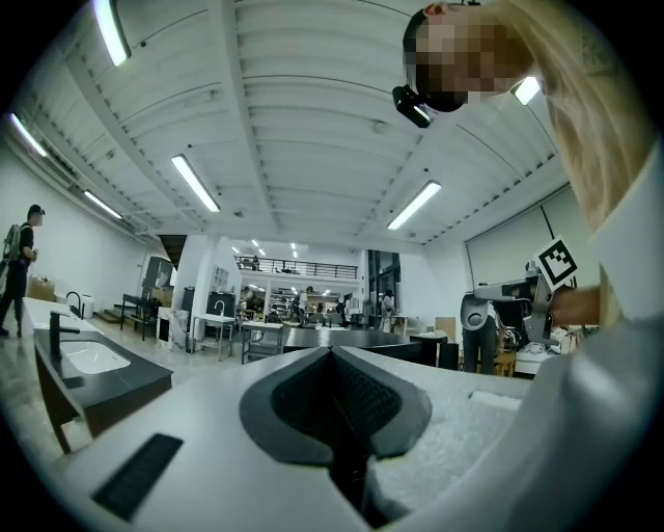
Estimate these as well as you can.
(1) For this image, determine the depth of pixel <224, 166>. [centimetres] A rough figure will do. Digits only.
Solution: 167
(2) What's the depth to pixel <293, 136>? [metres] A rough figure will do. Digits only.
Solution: 1.38
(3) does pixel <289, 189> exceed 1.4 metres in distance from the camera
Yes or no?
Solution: yes
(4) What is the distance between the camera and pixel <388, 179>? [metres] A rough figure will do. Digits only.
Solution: 1.91
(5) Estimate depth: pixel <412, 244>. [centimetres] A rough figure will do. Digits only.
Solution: 377
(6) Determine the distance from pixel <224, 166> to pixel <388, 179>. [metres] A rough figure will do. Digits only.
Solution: 2.25
